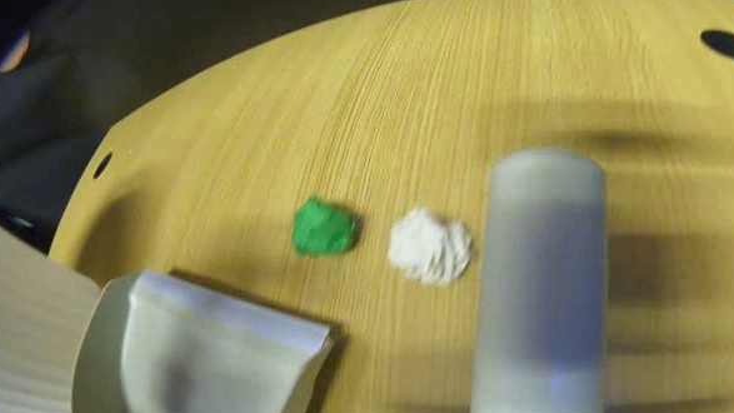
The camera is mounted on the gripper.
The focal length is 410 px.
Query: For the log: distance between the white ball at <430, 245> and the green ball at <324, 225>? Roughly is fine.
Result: 6cm or so.
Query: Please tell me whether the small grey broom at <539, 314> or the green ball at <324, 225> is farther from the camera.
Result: The green ball.
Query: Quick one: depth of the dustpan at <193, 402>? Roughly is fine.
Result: It's roughly 22cm from the lens.
